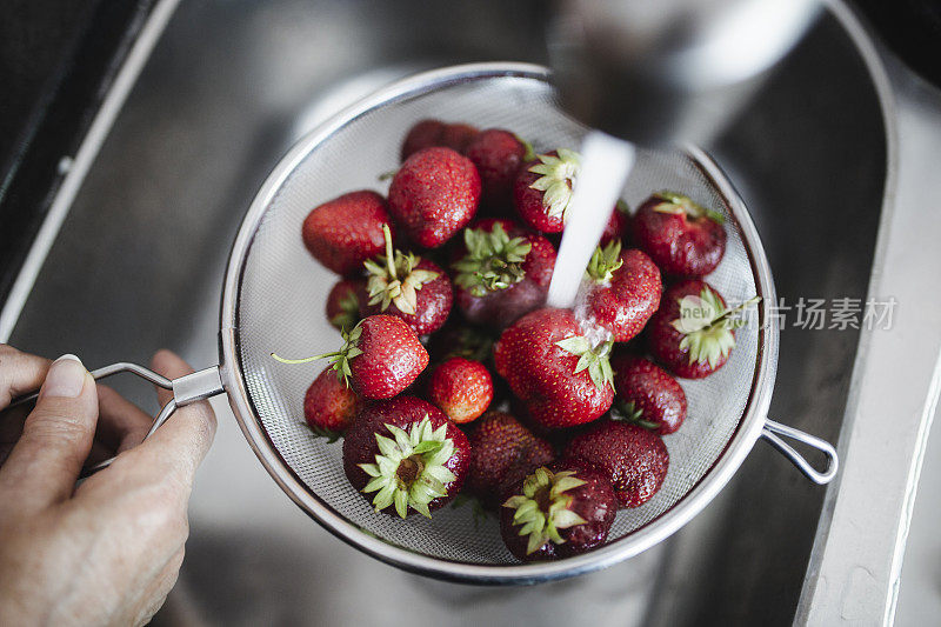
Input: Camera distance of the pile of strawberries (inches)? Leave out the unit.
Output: 10.6
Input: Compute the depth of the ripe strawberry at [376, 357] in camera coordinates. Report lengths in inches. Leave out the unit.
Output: 9.4
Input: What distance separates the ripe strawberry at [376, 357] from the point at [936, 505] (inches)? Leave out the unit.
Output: 8.2
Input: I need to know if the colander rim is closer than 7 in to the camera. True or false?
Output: False.
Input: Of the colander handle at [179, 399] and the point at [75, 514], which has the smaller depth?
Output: point at [75, 514]
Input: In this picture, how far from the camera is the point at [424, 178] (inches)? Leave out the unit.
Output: 10.4
